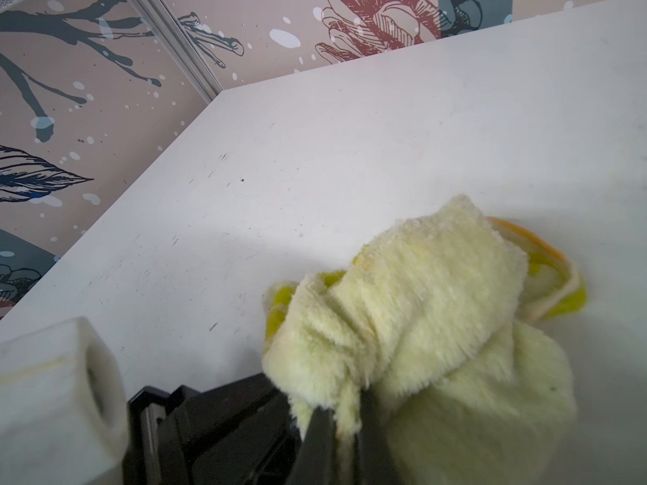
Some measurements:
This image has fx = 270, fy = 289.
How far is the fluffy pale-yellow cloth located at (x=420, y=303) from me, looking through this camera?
3.6 in
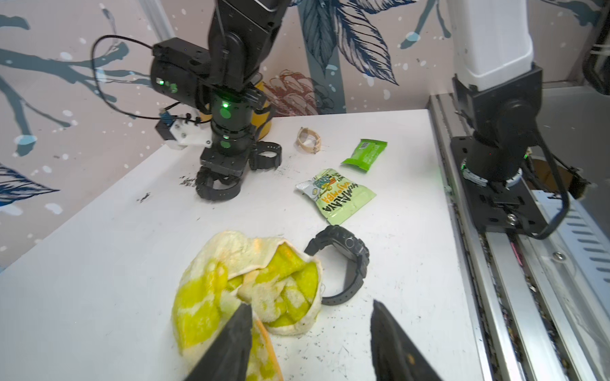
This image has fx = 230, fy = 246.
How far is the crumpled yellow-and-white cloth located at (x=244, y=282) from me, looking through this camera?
8.4 in
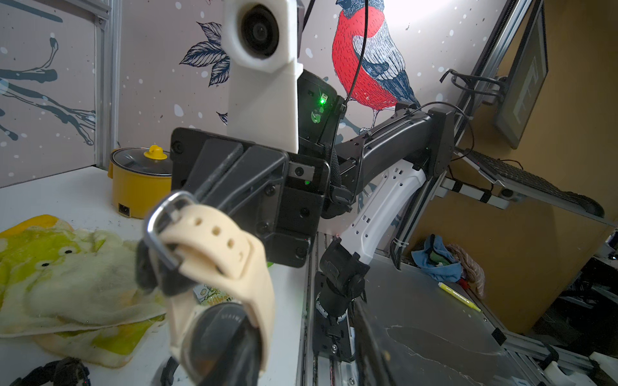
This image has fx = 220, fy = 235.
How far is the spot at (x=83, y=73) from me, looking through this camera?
23.7 in
